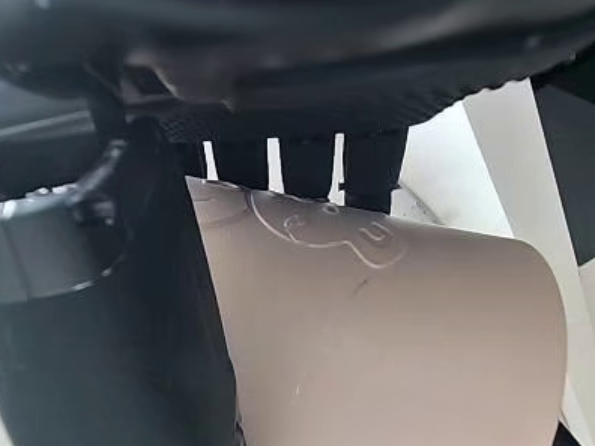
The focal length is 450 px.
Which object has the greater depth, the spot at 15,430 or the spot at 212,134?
The spot at 212,134 is the farther one.
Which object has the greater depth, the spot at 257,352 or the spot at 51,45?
The spot at 257,352 is the farther one.
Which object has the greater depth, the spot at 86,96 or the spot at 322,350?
The spot at 322,350 is the farther one.
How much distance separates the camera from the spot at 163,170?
Roughly 6.3 cm from the viewpoint.
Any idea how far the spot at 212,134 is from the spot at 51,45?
roughly 3.9 cm
